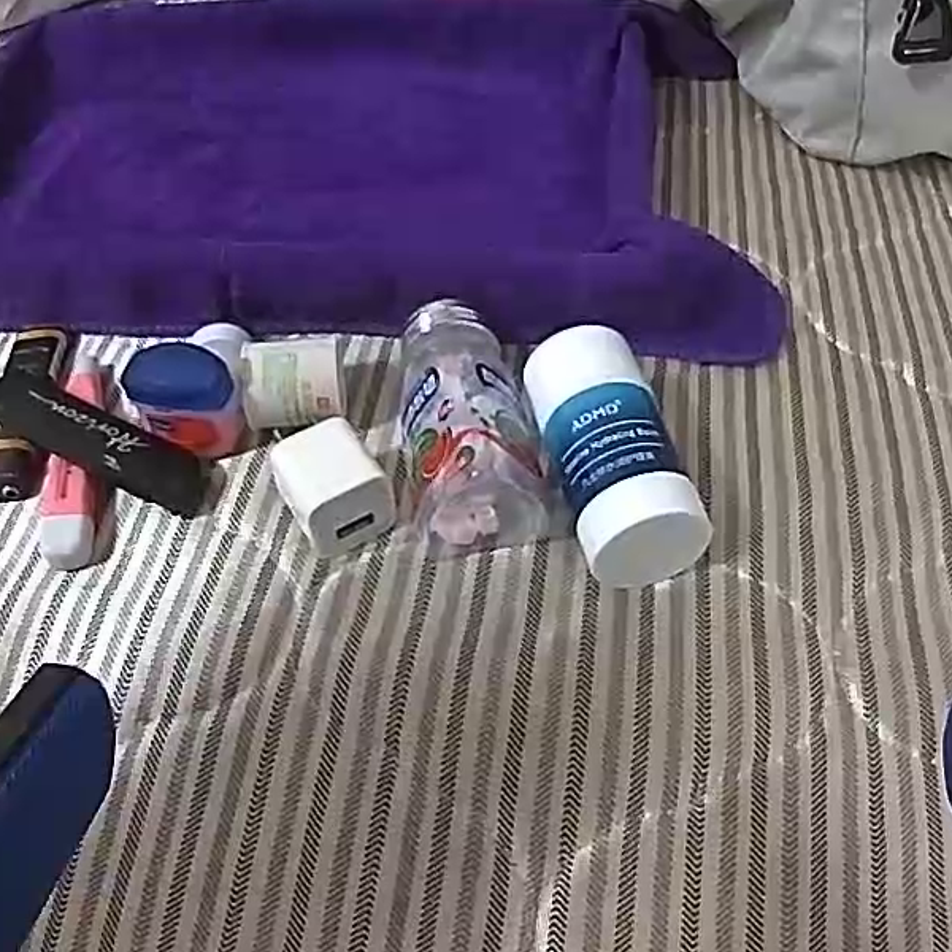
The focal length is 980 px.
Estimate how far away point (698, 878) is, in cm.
21.7
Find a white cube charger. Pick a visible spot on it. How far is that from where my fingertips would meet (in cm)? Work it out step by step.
Where the fingertips would meet: at (539, 662), depth ≈ 12.9 cm
White cube charger: at (330, 499), depth ≈ 26.9 cm
Forward = object depth - fingertip depth = 26.9 - 12.9 = 14.0 cm
Right of the fingertips ≈ -5.7 cm
Down from the fingertips ≈ -0.7 cm
Distance = sqrt(forward^2 + right^2 + down^2) = sqrt(14.0^2 + (-5.7)^2 + (-0.7)^2) = 15.1 cm
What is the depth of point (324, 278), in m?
0.323
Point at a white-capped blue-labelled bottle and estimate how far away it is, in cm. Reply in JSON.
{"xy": [614, 460], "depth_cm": 26.5}
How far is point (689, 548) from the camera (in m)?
0.269
